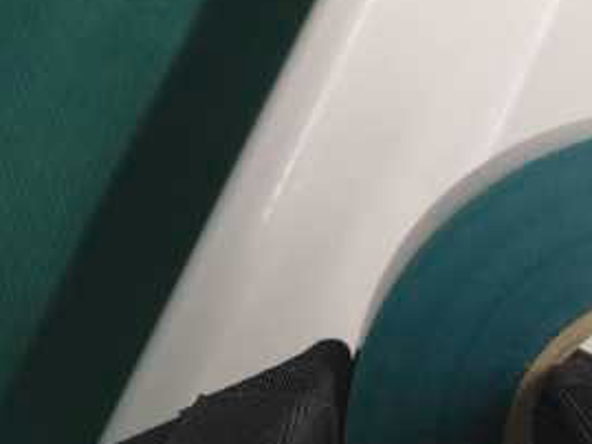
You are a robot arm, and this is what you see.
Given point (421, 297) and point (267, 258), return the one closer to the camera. That would be point (421, 297).
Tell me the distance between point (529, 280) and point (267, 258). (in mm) Best guess: 100 mm.
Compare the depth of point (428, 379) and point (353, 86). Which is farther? The farther one is point (353, 86).
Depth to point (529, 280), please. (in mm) Roughly 137 mm from the viewpoint.
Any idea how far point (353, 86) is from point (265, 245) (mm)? 31 mm
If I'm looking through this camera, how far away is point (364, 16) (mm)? I'd say 241 mm.
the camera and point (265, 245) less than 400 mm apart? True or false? true
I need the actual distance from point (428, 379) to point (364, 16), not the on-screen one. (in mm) 113 mm
